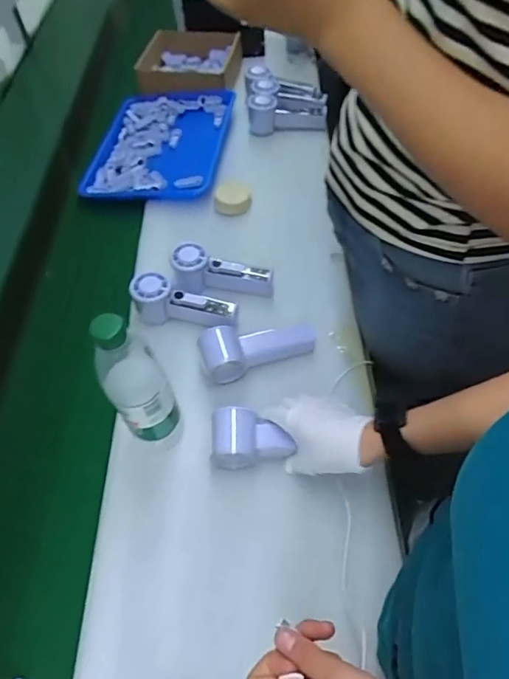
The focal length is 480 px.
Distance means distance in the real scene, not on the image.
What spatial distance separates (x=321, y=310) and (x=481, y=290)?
654 mm

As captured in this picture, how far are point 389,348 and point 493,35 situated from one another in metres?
0.350

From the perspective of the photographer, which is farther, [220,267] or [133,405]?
[220,267]

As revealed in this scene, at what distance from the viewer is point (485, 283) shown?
481mm

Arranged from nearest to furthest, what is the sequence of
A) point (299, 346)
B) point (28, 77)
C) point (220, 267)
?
point (299, 346) < point (220, 267) < point (28, 77)

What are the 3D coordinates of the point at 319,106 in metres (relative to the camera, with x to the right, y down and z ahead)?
(0.134, -0.477, 0.994)

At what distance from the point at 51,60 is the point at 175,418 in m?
1.336

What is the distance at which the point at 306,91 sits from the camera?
3.328 feet

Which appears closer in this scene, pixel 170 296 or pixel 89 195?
pixel 170 296

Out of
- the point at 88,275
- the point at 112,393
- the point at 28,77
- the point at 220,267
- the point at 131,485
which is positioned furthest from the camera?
the point at 28,77

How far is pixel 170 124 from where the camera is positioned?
1.021m

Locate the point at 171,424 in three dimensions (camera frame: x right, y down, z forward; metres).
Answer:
(-0.097, 0.099, 0.564)

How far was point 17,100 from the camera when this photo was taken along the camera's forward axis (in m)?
1.434

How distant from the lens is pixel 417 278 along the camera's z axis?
50.6cm

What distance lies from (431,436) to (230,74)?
93.5cm

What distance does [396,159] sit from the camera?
0.452m

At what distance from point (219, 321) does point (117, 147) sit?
512 mm

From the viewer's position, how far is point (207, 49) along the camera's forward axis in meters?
1.141

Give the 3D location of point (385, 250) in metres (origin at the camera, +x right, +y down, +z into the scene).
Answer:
(0.139, -0.094, 0.515)

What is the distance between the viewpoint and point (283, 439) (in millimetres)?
559

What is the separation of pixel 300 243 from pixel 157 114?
0.412 meters

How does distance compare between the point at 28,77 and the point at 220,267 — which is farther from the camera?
the point at 28,77

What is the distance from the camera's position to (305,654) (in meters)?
0.323
